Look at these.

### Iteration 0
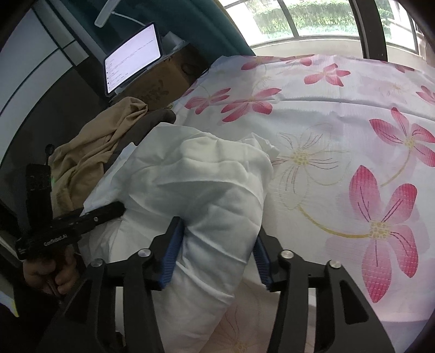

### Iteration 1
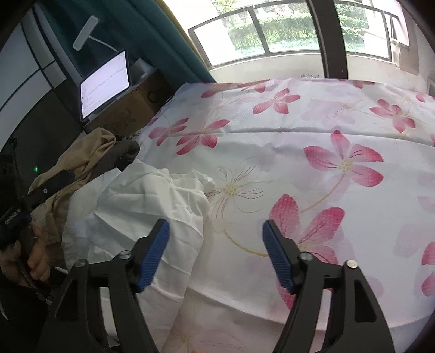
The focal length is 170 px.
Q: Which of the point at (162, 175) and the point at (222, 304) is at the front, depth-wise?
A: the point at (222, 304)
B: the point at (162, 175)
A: A: the point at (222, 304)
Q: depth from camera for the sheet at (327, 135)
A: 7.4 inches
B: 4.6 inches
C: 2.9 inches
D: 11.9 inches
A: A: 7.4 inches
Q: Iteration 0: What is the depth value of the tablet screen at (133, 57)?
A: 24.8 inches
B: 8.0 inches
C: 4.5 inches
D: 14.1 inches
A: D: 14.1 inches
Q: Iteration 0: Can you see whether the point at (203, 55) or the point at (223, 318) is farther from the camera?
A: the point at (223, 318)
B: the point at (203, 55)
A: B: the point at (203, 55)
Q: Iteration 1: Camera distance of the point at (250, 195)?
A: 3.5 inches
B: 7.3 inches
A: B: 7.3 inches
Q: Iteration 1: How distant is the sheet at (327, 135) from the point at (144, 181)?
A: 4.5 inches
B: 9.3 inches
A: B: 9.3 inches
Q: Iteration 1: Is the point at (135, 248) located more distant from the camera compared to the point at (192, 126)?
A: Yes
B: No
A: B: No
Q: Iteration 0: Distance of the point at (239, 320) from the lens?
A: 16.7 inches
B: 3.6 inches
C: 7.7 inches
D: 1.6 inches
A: B: 3.6 inches
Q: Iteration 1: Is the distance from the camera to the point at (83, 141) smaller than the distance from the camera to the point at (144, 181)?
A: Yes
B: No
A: B: No
